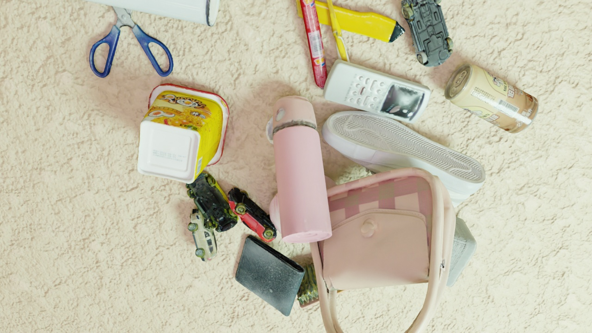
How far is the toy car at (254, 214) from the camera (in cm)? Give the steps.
Opposite edges: (229, 191), (275, 238)
True span ≈ 10.6 cm
Span in pixels = sqrt((275 - 229)^2 + (238 - 191)^2) = 66 px
Focal length ≈ 420 px
Depth = focal length * true span / span in pixels = 420 * 10.6 / 66 = 67.5 cm
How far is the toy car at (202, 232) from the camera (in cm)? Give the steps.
Opposite edges: (194, 208), (209, 260)
True span ≈ 8.9 cm
Span in pixels = sqrt((209 - 194)^2 + (260 - 208)^2) = 54 px
Depth = focal length * true span / span in pixels = 420 * 8.9 / 54 = 69.2 cm
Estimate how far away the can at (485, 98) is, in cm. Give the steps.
Opposite edges: (450, 77), (532, 120)
True span ≈ 13.0 cm
Span in pixels = sqrt((532 - 450)^2 + (120 - 77)^2) = 93 px
Depth = focal length * true span / span in pixels = 420 * 13.0 / 93 = 58.7 cm
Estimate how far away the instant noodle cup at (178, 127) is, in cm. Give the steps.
Opposite edges: (192, 88), (172, 179)
True span ≈ 12.9 cm
Span in pixels = sqrt((192 - 172)^2 + (179 - 88)^2) = 93 px
Depth = focal length * true span / span in pixels = 420 * 12.9 / 93 = 58.3 cm
